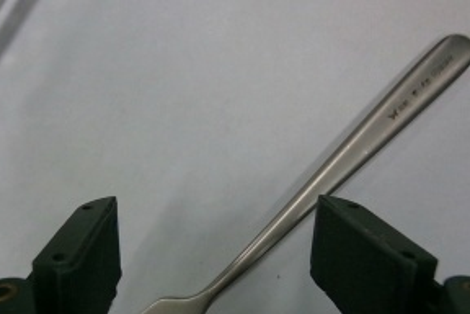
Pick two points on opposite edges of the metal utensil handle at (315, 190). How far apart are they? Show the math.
Physical size ≈ 12.5 cm
Edges: (209, 297), (467, 39)
Size in the image = √((467 − 209)² + (297 − 39)²) = 365 px
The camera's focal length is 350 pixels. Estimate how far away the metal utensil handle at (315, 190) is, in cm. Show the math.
Depth = focal length × physical size ÷ size in the image = 350 × 12.5 ÷ 365 = 12.0 cm
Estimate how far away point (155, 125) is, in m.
0.132
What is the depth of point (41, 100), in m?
0.137
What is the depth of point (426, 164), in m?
0.121
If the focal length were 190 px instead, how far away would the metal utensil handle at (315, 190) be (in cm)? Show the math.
Depth = focal length × physical size ÷ size in the image = 190 × 12.5 ÷ 365 = 6.5 cm
